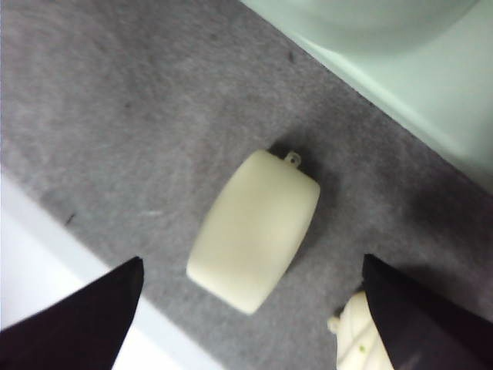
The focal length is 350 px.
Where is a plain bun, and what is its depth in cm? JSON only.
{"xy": [254, 232], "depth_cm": 12.7}
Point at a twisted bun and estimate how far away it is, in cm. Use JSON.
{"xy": [356, 339], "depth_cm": 14.2}
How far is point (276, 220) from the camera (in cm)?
12.7
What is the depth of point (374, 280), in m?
0.110
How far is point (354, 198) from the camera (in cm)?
15.1
